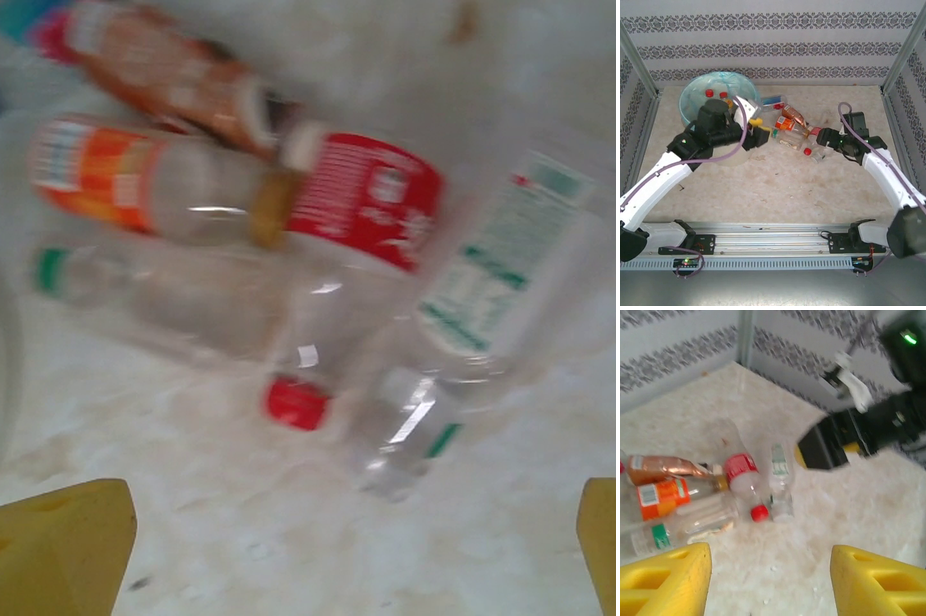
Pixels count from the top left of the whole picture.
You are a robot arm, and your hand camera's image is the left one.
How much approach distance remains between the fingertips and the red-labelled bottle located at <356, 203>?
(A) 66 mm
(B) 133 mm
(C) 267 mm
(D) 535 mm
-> (B)
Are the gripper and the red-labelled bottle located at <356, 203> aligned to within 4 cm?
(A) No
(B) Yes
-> (B)
